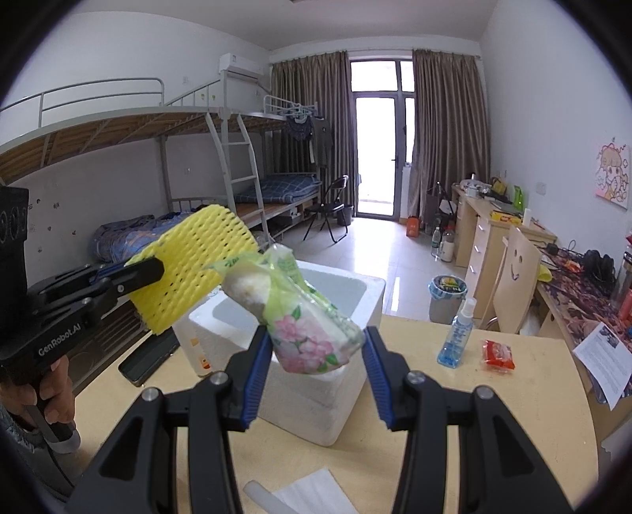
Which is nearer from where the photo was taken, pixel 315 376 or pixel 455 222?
pixel 315 376

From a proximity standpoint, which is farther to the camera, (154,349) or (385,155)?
(385,155)

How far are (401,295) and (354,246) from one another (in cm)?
105.2

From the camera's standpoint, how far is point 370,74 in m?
2.732

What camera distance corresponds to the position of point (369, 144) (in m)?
3.286

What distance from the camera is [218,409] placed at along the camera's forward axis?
6.3 centimetres

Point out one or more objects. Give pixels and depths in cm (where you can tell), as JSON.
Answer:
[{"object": "yellow table", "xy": [514, 395]}, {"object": "floral-printed tissue pack", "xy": [304, 320], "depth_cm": 10.7}]

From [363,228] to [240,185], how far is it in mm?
1866

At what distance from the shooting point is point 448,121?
97.73 inches

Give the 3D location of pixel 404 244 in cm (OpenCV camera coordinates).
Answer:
(106.2, -30.4, 279.8)

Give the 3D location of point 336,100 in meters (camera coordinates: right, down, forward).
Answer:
(0.300, -2.517, 2.977)

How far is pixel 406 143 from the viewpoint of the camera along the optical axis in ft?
10.020

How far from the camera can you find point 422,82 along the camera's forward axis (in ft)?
7.799

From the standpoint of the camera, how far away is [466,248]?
210.7 cm

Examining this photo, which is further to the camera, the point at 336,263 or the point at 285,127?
the point at 285,127

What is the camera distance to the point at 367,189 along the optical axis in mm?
3630

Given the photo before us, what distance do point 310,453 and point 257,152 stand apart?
391.7 cm

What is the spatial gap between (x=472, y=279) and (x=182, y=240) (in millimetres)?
1860
